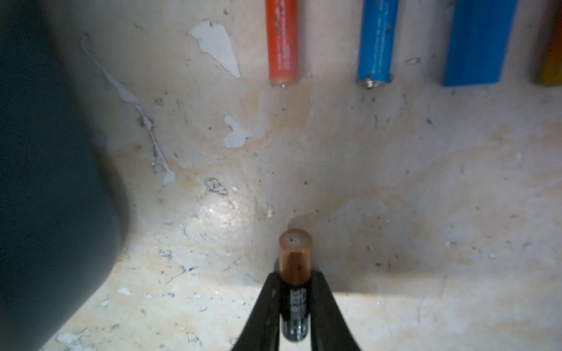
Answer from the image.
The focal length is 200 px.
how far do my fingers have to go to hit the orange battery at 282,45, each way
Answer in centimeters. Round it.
0 centimeters to the left, 9 centimeters up, 1 centimeter forward
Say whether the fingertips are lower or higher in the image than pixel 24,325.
Higher
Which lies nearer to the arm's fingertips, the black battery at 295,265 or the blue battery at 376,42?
The black battery
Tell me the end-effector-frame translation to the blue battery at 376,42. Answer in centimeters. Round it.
3 centimeters to the right, 9 centimeters up, 1 centimeter forward
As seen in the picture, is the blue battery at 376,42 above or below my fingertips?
Above
